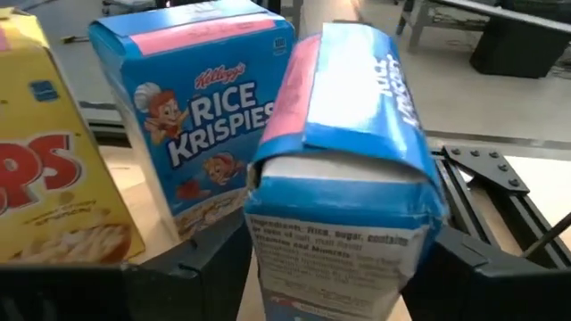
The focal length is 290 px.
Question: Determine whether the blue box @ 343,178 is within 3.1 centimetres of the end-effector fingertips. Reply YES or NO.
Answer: NO.

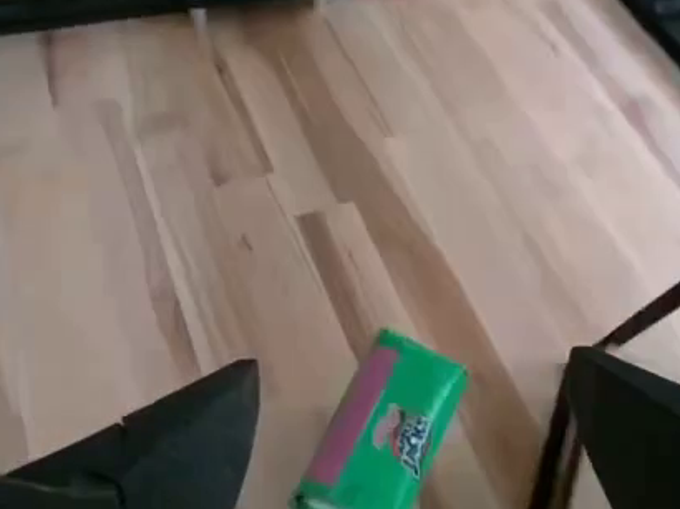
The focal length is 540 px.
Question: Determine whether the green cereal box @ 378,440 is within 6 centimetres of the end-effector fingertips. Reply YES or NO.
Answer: NO.

